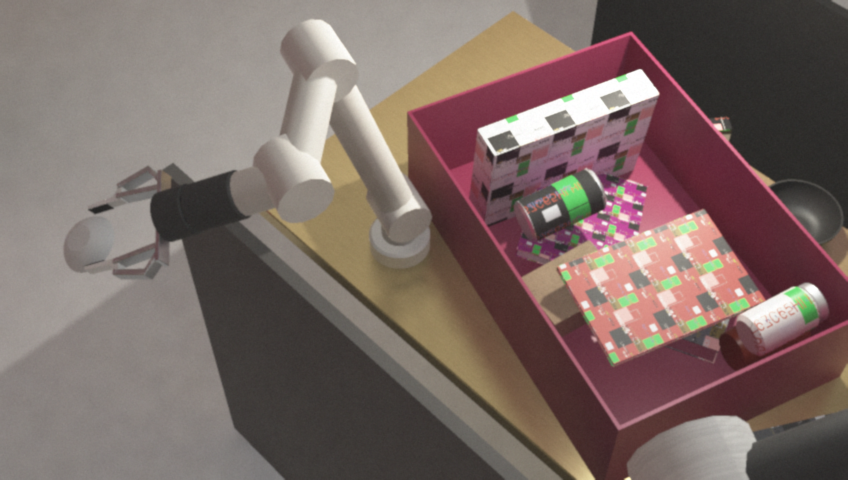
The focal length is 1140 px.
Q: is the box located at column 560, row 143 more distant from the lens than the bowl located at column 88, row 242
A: yes
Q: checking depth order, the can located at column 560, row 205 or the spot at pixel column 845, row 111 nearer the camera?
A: The can located at column 560, row 205 is closest.
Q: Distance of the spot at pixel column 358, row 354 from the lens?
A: Maybe 1.51 meters.
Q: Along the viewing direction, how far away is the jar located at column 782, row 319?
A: Around 1.53 meters.
